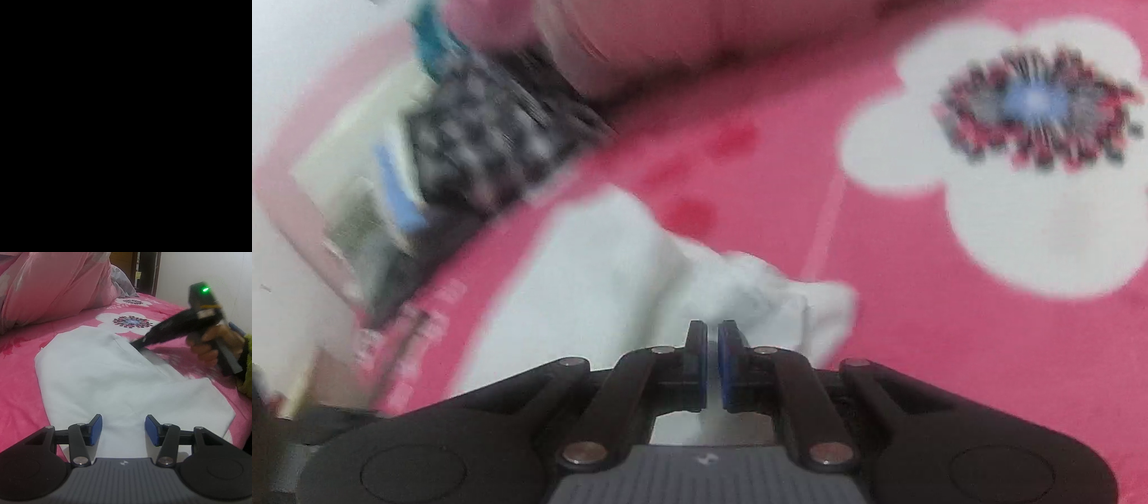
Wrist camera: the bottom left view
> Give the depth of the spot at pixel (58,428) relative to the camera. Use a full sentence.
Measured from the camera, the spot at pixel (58,428) is 13.1 centimeters away.
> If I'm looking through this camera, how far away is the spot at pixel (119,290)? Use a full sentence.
The camera depth at the spot at pixel (119,290) is 75.1 centimeters.
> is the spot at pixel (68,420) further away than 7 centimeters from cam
Yes.
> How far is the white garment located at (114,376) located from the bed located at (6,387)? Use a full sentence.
Measured point to point, the white garment located at (114,376) and the bed located at (6,387) are 19.1 centimeters apart.
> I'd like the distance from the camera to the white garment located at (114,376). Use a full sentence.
From the lens, the white garment located at (114,376) is about 19.5 centimeters away.
